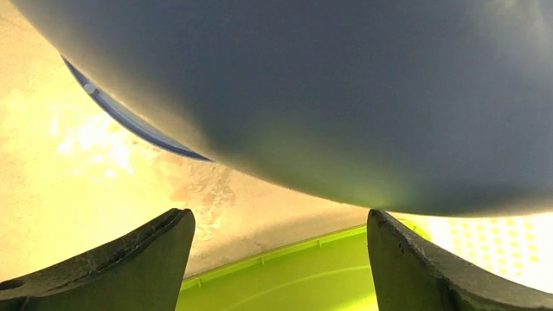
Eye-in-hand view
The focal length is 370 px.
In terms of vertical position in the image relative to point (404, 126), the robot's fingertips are further down.
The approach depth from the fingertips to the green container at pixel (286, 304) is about 1.3cm.
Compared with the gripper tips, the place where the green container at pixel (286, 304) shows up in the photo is lower.
